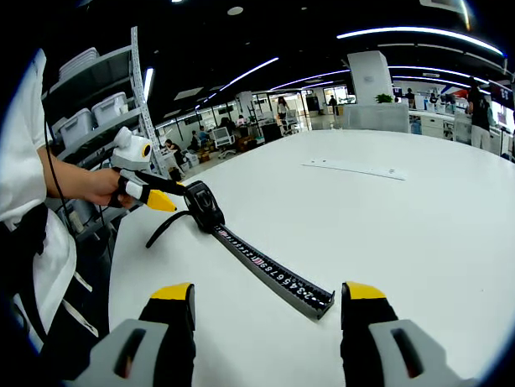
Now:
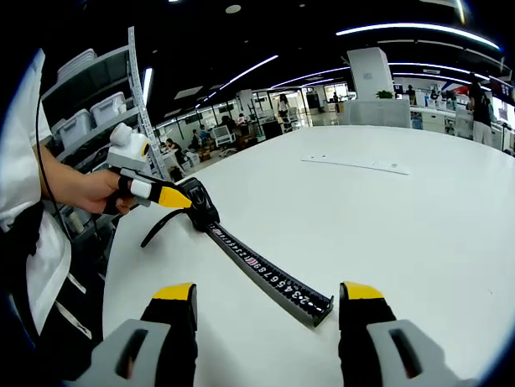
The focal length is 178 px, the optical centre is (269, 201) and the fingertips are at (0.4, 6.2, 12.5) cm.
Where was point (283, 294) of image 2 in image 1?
[288, 290]
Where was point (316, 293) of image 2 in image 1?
[319, 289]
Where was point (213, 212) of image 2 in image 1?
[218, 215]
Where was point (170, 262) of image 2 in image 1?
[176, 262]
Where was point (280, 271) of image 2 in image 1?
[285, 270]
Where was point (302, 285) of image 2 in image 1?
[306, 282]
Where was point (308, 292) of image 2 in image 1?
[311, 289]
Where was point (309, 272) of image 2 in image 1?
[312, 270]
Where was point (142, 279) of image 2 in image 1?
[147, 278]
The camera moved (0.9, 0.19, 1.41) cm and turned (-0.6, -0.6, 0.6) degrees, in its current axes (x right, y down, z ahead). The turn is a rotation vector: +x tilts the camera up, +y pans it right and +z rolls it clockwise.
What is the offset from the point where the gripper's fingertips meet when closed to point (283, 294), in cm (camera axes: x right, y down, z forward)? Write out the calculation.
Match in image 1: (288, 290)
Lens distortion: small
With the camera's turn undone = (288, 290) rotated by (0.6, 0.6, -0.6) degrees = (291, 288)
Parallax in x = 291 - 283 = 8 px, too small to triangulate
Depth by eye ≈ 14.2 cm
Right of the camera ≈ 1.2 cm
Down from the camera ≈ 8.2 cm
Offset = (right, down, depth) - fingertips = (1.2, 8.2, 14.2) - (0.4, 6.2, 12.5) = (0.8, 2.0, 1.7) cm
Would closing now pinch that exact spot? no
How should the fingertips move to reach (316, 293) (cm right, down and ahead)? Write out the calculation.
Match in image 1: (319, 289)
Lens distortion: too large to triangulate
Depth by eye ≈ 13.2 cm
Right of the camera ≈ 4.0 cm
Down from the camera ≈ 7.8 cm
Offset = (right, down, depth) - fingertips = (4.0, 7.8, 13.2) - (0.4, 6.2, 12.5) = (3.6, 1.6, 0.7) cm
Would closing now pinch that exact spot? maybe
